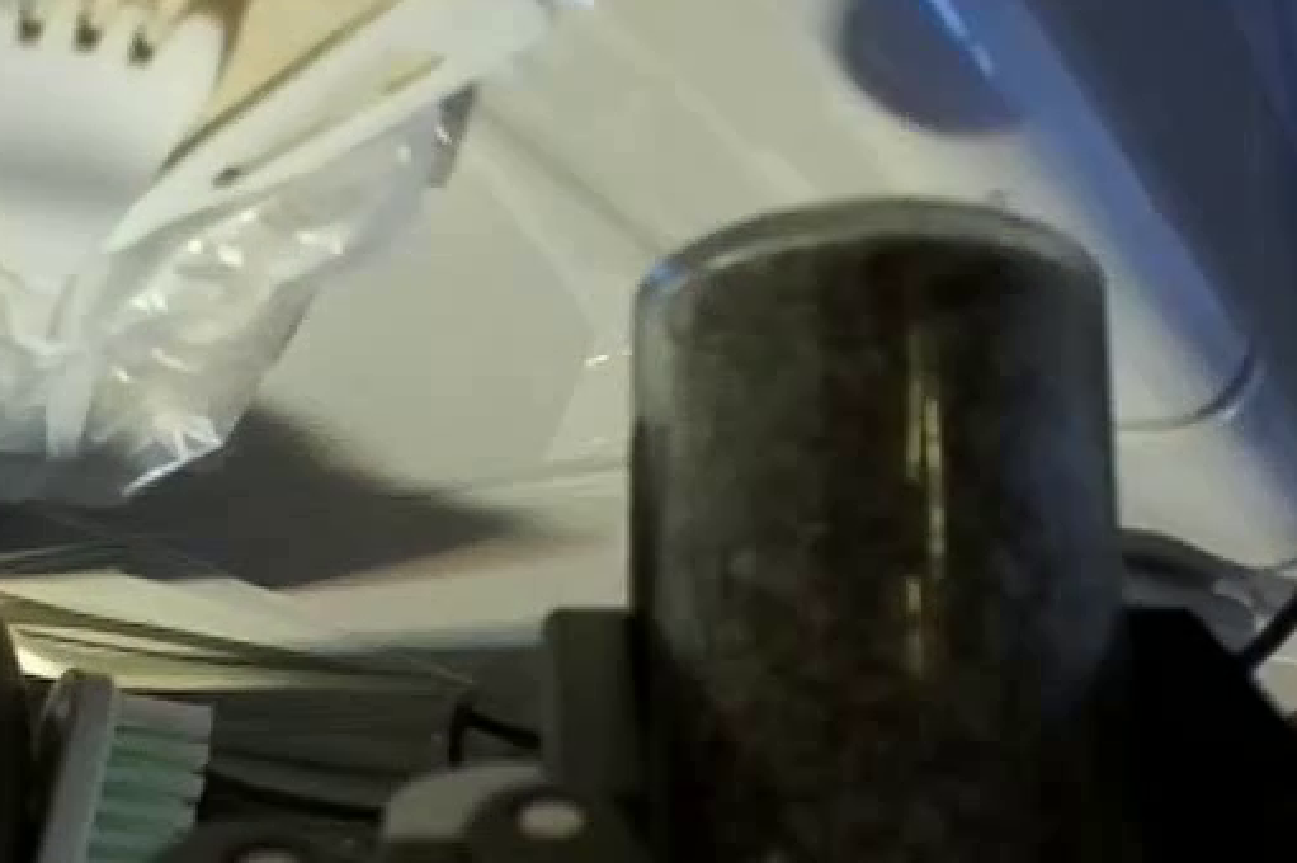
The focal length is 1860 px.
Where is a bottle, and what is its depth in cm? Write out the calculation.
Position in the image: (882, 442)
Opposite edges: (636, 616), (1123, 609)
Size in pixels = √((1123 − 636)² + (616 − 609)²) = 487 px
Physical size ≈ 3.9 cm
Depth = focal length × physical size ÷ size in pixels = 1860 × 3.9 ÷ 487 = 14.9 cm
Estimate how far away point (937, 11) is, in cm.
17.7
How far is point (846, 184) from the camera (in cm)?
20.7
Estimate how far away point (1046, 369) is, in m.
0.150
